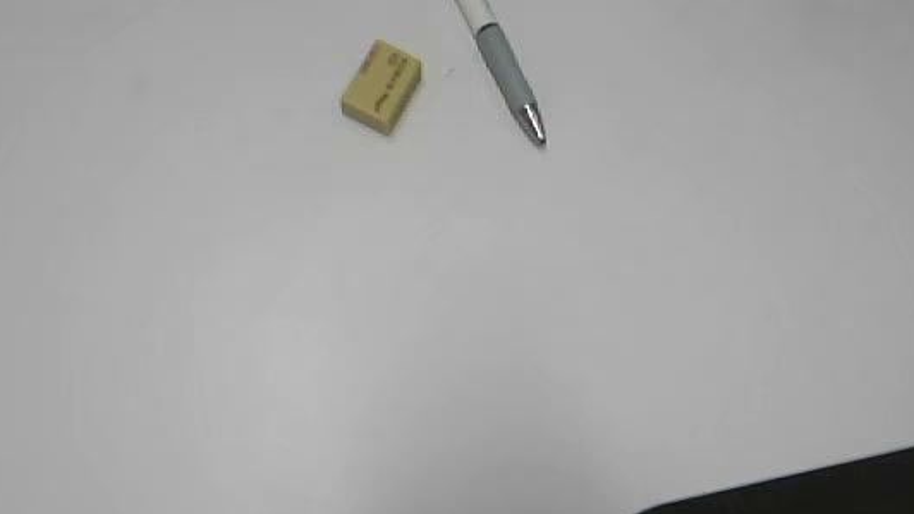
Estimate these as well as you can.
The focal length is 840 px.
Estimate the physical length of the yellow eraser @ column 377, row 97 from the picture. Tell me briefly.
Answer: Lengthwise, the yellow eraser @ column 377, row 97 comes in at around 34 millimeters.
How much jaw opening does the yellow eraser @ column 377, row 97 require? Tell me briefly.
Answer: To fit around the yellow eraser @ column 377, row 97, the fingers should spread 22 millimeters.
